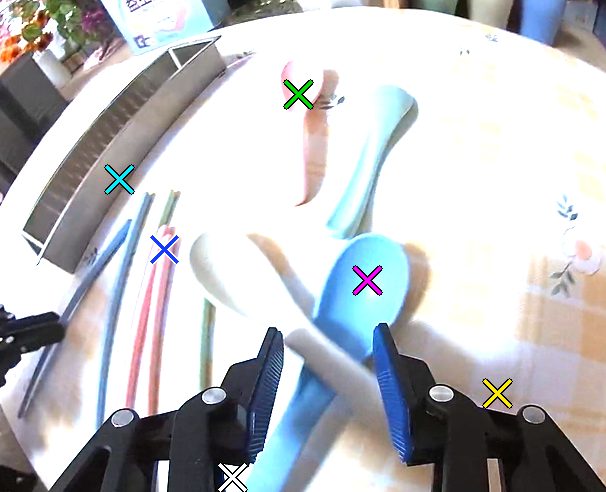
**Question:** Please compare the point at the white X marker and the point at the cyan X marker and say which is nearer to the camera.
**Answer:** The point at the white X marker.

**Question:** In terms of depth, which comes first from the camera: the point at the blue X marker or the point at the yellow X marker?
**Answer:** The point at the yellow X marker.

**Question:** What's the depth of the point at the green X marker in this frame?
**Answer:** Approximately 0.226 meters.

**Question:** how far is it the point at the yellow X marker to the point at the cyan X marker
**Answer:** Approximately 0.313 meters.

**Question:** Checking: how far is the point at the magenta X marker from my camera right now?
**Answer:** Approximately 0.140 meters.

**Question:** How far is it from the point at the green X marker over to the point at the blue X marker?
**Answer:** Approximately 0.153 meters.

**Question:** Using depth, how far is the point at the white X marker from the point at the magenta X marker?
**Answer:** Approximately 0.120 meters.

